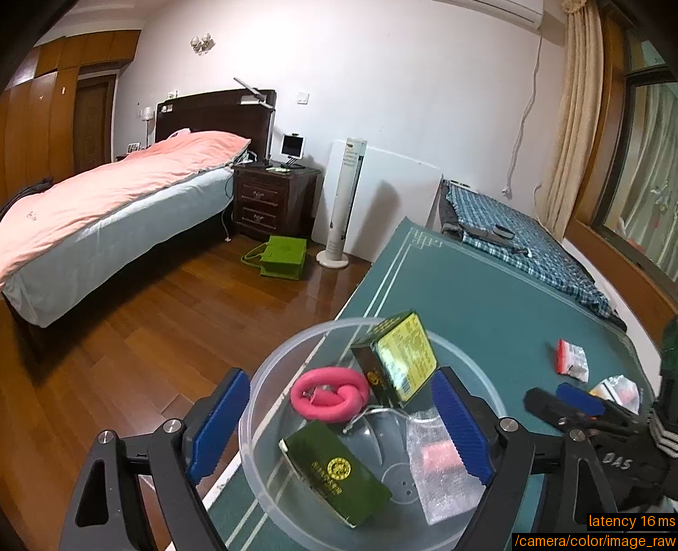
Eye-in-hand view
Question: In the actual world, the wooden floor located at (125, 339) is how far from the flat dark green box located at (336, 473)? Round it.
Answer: 130 centimetres

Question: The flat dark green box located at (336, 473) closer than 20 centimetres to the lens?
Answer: yes

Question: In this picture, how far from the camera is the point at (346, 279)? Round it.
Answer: 167 centimetres

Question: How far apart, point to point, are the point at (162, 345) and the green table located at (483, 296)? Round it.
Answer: 120 centimetres

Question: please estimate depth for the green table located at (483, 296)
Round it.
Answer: 40 centimetres

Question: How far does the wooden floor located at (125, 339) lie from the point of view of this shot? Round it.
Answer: 92 centimetres

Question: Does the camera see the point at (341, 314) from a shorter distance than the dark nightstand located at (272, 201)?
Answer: yes

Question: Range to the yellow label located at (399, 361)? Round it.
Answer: 20 centimetres

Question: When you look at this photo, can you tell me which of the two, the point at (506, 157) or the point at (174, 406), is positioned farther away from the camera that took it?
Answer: the point at (506, 157)

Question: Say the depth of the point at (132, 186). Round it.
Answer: 113 centimetres

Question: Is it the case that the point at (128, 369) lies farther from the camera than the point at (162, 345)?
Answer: no

